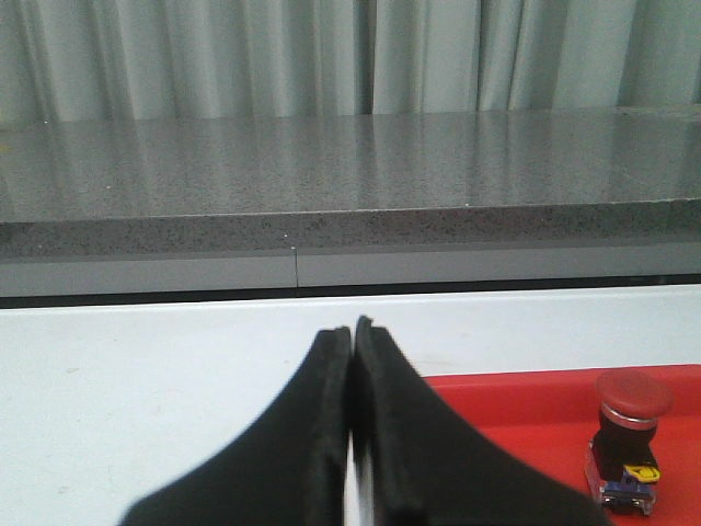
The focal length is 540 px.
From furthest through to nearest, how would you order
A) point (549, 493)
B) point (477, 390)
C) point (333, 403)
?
1. point (477, 390)
2. point (333, 403)
3. point (549, 493)

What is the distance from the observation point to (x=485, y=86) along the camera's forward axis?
1084 millimetres

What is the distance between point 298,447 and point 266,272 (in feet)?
1.679

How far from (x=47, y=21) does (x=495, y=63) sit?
842 millimetres

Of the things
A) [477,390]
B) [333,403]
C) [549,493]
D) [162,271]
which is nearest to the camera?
[549,493]

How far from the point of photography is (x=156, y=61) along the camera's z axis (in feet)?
3.402

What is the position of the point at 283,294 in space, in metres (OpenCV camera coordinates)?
(-0.075, 0.061, 0.590)

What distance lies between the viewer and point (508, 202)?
55.3cm

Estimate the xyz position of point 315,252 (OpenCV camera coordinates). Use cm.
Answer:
(-3.8, 1.5, 56.7)

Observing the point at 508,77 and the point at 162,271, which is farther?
the point at 508,77

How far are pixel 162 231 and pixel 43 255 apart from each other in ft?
0.415

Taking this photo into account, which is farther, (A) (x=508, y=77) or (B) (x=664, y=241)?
(A) (x=508, y=77)

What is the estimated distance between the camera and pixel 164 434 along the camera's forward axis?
391mm

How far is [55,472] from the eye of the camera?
1.182 ft

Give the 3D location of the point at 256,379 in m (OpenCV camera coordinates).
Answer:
(-0.078, 0.117, 0.447)

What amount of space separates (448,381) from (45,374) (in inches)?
13.37

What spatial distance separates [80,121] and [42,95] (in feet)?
0.280

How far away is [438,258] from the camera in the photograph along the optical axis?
575 millimetres

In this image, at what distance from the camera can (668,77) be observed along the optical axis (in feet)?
3.655

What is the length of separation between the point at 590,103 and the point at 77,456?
108.5 centimetres

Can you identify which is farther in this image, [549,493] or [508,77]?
[508,77]

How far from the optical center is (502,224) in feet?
1.806

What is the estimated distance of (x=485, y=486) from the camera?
0.063 meters
